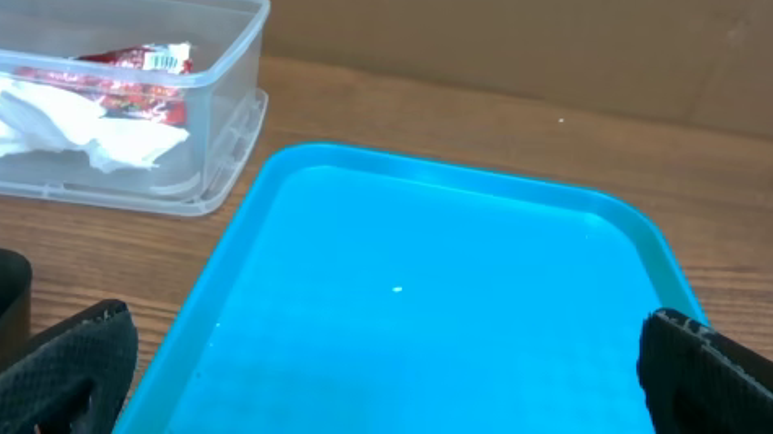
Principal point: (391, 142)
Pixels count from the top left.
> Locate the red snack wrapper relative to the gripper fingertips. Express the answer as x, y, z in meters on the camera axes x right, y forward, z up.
(-0.156, 0.225, 0.060)
